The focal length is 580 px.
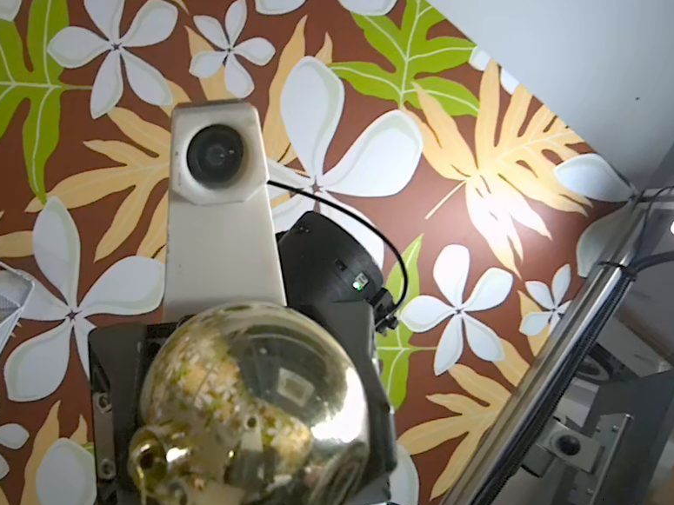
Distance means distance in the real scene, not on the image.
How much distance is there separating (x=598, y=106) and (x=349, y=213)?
391mm

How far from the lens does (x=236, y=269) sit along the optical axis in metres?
0.228

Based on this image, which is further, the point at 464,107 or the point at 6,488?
the point at 464,107

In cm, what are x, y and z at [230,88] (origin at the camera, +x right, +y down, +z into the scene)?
(-12.6, -17.6, 67.1)

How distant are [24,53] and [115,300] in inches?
10.91

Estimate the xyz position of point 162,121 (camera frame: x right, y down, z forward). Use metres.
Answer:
(-0.201, -0.140, 0.646)

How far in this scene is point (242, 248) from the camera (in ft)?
0.747

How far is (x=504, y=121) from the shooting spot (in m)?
0.787

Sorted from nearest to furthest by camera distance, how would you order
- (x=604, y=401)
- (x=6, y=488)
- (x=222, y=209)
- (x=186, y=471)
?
(x=186, y=471), (x=222, y=209), (x=6, y=488), (x=604, y=401)

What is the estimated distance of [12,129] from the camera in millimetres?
591

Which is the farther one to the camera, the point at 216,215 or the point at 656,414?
the point at 656,414

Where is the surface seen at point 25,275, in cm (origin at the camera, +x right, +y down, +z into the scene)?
(-35.2, 2.4, 60.2)

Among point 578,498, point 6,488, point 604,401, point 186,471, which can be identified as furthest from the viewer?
point 604,401

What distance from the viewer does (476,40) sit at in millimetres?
784

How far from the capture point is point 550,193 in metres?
0.813

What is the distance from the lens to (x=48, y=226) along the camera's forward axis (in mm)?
608

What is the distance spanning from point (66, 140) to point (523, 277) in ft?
1.900

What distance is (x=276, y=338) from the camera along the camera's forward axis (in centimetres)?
13.6

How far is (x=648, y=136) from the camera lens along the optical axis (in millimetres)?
920

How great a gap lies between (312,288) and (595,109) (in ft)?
2.257

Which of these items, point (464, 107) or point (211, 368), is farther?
point (464, 107)

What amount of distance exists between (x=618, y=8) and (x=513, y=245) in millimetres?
325
